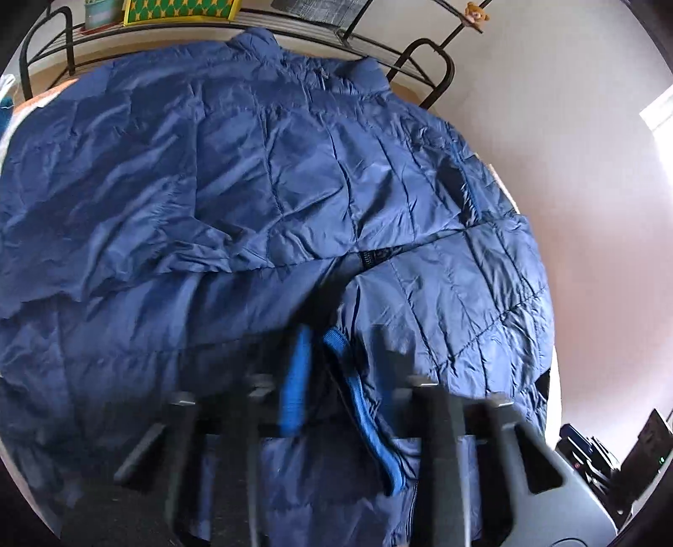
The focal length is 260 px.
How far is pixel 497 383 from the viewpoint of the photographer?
185 mm

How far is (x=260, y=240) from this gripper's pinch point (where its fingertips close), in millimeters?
66

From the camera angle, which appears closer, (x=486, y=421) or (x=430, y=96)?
(x=486, y=421)

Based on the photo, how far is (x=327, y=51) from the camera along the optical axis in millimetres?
869

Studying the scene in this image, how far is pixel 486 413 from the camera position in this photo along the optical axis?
63 mm

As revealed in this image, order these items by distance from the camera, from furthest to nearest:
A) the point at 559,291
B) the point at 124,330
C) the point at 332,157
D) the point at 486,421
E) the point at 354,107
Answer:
the point at 559,291
the point at 354,107
the point at 332,157
the point at 124,330
the point at 486,421

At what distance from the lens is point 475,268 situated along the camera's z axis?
0.23 metres

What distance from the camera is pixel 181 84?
163 millimetres

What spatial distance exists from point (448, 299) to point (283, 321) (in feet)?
0.43

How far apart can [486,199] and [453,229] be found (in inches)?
4.28

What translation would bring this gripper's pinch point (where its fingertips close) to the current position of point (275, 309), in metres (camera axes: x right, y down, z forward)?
(-0.034, -0.011, 0.008)

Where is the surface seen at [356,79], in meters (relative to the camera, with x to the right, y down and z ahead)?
(0.026, -0.252, 0.282)

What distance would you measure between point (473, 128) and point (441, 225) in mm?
1123

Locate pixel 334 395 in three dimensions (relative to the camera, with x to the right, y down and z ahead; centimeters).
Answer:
(-0.1, 7.2, 13.4)

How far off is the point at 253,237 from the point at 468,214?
232 millimetres

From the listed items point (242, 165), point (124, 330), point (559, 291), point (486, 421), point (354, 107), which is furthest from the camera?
point (559, 291)

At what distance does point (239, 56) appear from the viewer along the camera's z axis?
8.02 inches

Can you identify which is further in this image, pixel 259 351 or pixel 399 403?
pixel 259 351

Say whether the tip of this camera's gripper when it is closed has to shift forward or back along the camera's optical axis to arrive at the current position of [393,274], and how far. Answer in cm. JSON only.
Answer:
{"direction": "forward", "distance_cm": 4.7}

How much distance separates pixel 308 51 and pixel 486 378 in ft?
4.16

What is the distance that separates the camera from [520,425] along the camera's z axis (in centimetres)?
5.4

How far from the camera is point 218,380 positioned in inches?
4.34

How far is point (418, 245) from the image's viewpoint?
205 mm

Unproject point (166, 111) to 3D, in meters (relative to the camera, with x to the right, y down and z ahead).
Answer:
(-0.137, -0.126, 0.147)

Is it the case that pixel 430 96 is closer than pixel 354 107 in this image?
No

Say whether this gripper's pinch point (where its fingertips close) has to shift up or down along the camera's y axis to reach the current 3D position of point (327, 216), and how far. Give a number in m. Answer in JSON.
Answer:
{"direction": "up", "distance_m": 0.068}

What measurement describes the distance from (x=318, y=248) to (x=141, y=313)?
0.360ft
